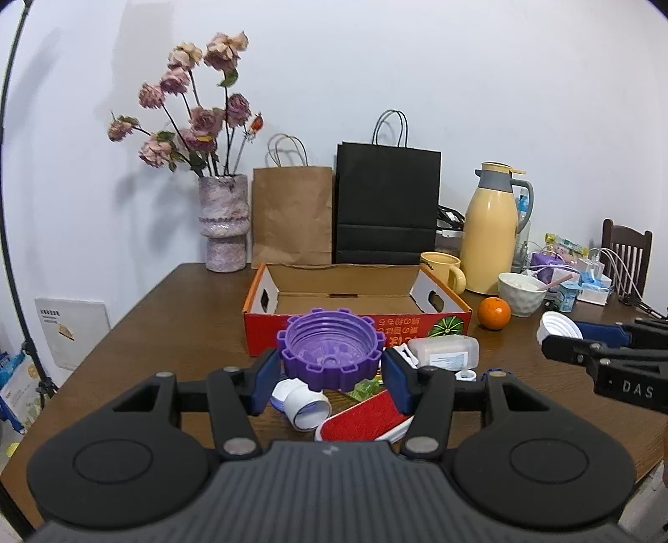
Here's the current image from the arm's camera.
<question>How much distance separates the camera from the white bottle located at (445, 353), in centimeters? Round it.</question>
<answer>It's roughly 37 cm from the lens.</answer>
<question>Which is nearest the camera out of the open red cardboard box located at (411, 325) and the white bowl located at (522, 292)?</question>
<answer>The open red cardboard box is nearer.</answer>
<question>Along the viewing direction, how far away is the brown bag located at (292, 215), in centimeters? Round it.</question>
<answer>77 cm or so.</answer>
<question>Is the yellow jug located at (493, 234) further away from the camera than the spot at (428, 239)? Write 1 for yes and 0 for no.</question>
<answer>0</answer>
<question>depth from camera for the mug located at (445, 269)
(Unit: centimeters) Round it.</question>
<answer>The depth is 66 cm.</answer>
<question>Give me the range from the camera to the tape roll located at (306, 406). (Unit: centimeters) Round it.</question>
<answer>Roughly 29 cm.</answer>
